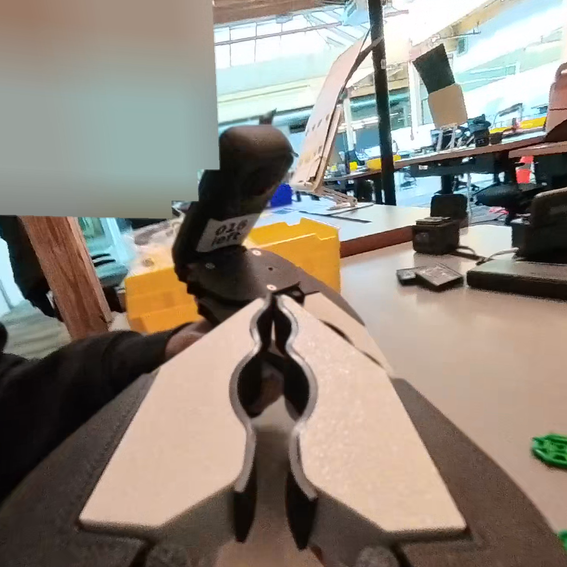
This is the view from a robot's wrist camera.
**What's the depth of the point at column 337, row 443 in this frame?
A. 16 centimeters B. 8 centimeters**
B

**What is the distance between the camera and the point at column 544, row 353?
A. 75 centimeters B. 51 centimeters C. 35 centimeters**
C

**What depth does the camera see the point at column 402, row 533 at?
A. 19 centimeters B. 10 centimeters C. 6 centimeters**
C

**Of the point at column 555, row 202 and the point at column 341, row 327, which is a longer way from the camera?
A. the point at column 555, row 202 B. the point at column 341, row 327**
A

